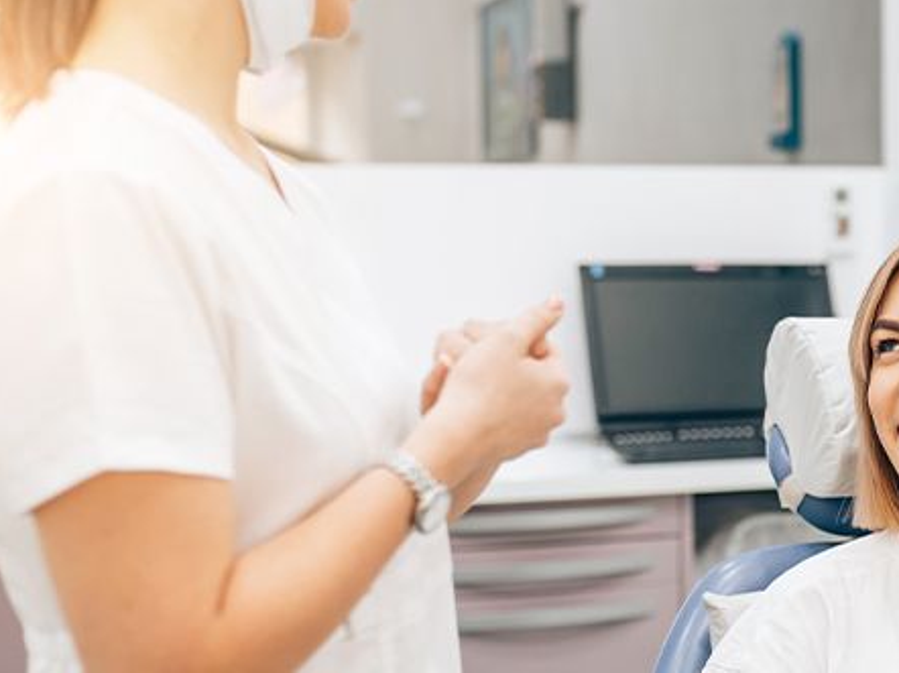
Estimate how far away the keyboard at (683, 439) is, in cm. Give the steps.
Edges: (610, 446), (763, 438)
Real size ≈ 31.8 cm
Size in the image = √((763 − 610)² + (446 − 438)²) = 153 px
Focal length ≈ 1200 px
Distance = focal length × real size / size in the image = 1200 × 31.8 / 153 = 249.4 cm
